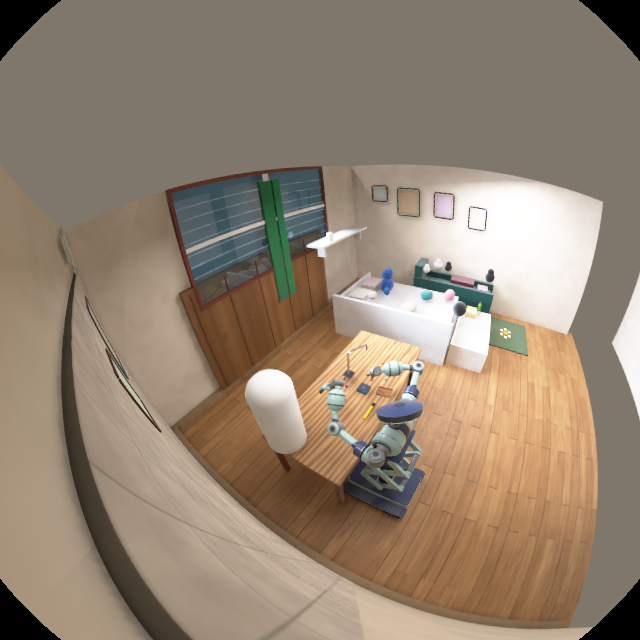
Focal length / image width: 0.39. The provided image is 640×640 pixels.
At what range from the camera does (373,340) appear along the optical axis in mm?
2774

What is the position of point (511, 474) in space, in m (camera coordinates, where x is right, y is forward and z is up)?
(2.027, 1.704, -1.636)

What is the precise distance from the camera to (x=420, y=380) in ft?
10.169

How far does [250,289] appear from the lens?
3161mm

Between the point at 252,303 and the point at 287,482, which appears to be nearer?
the point at 287,482

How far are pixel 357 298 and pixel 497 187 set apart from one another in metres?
3.212

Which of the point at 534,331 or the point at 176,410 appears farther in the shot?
the point at 534,331

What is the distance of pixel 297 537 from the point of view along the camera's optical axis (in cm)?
162.3

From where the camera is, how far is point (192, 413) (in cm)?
283.2

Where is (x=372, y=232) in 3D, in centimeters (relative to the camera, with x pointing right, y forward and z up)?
(112.6, 501.8, 187.6)

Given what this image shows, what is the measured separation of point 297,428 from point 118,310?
2.042 meters

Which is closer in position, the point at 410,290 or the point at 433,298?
the point at 433,298

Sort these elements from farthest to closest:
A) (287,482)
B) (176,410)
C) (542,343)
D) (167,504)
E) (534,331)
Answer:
(534,331) → (542,343) → (176,410) → (287,482) → (167,504)

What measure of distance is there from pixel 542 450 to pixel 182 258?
462.6cm

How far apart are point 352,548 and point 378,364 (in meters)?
1.827

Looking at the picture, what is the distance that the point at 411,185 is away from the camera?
3.990 m

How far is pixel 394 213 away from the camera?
4.503 m

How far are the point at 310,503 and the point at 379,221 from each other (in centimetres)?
494.4

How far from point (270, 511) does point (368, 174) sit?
219.72 inches

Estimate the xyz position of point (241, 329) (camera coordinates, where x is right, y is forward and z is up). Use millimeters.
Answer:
(-1048, 3201, -127)

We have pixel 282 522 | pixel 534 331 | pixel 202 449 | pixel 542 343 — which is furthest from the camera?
pixel 534 331

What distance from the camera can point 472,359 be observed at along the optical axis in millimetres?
2991

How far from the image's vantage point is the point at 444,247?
4242mm
